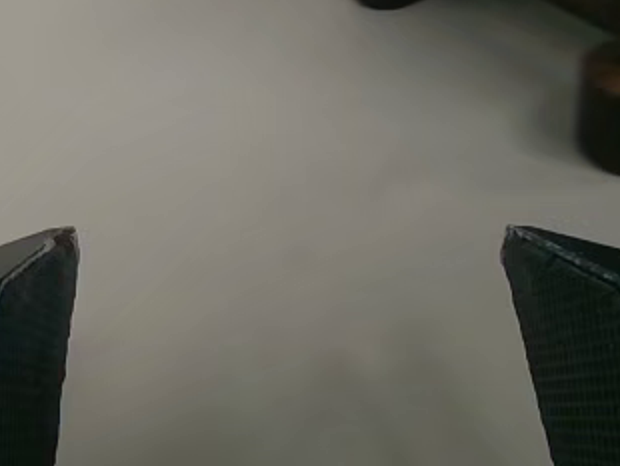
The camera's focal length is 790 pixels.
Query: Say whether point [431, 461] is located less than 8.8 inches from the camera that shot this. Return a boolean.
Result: true
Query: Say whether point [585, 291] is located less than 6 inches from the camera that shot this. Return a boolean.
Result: true
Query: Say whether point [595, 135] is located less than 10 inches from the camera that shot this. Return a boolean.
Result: true
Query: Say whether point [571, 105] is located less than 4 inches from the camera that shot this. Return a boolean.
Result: false
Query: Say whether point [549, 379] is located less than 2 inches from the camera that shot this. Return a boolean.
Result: false
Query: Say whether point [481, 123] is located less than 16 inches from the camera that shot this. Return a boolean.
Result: true
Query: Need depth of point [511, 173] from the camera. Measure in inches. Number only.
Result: 7
